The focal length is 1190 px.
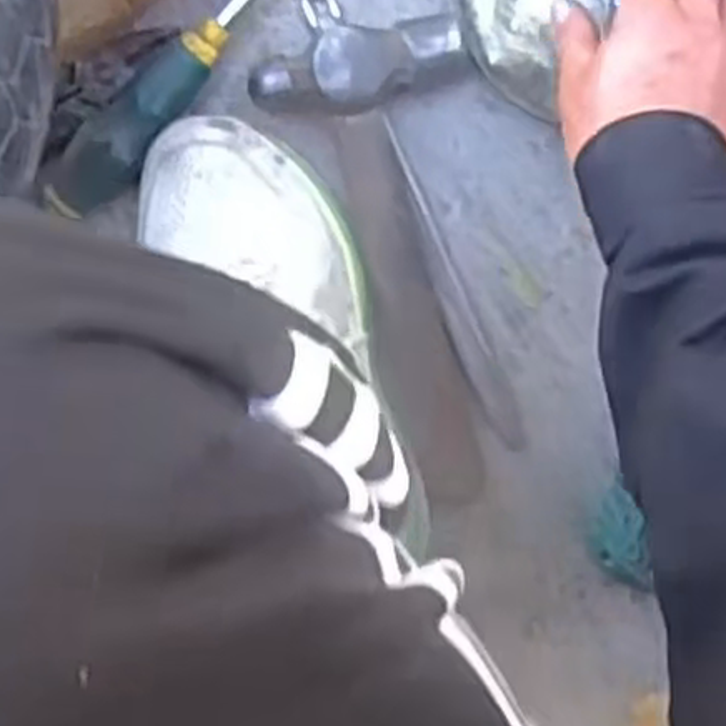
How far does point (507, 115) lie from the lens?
626 millimetres

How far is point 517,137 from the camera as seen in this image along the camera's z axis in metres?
0.629

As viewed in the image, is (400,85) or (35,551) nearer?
(35,551)

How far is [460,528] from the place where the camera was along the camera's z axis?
2.186 ft

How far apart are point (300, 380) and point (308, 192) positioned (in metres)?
0.388

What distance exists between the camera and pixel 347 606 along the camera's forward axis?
0.770 ft

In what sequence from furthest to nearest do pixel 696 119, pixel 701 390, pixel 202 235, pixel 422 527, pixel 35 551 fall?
pixel 422 527 → pixel 202 235 → pixel 696 119 → pixel 701 390 → pixel 35 551

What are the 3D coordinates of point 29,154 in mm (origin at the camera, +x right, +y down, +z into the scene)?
(-142, -89, 494)

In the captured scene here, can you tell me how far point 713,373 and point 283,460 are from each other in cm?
24.2

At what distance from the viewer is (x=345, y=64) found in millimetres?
582

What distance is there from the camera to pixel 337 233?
0.614 meters

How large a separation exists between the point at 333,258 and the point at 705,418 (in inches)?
9.77

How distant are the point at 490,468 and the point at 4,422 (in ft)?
1.687

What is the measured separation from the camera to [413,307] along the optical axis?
0.638 metres

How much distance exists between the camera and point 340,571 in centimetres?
23.3

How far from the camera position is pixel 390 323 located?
63.8 cm

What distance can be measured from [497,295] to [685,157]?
0.180m

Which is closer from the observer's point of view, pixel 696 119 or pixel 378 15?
pixel 696 119

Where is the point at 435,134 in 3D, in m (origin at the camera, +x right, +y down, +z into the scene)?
(0.038, -0.122, 0.624)

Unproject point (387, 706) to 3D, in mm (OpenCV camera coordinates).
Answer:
(5, 69, 249)

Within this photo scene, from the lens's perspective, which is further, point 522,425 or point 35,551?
point 522,425

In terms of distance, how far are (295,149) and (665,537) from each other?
31.0cm

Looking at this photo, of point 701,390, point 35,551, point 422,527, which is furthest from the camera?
point 422,527
